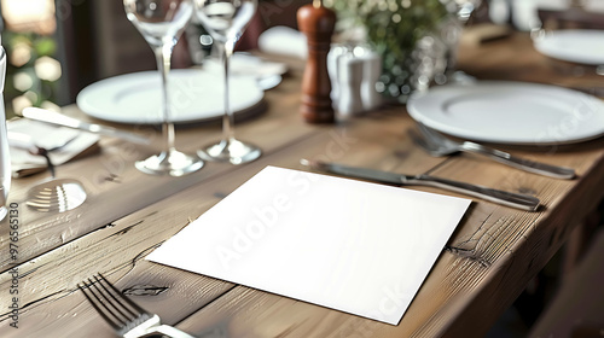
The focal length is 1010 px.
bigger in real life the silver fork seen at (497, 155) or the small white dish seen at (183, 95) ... small white dish
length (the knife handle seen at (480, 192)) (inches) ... 5.1
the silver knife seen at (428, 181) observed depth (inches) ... 39.4
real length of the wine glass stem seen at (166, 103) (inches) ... 4.2
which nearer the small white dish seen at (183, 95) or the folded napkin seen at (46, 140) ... folded napkin
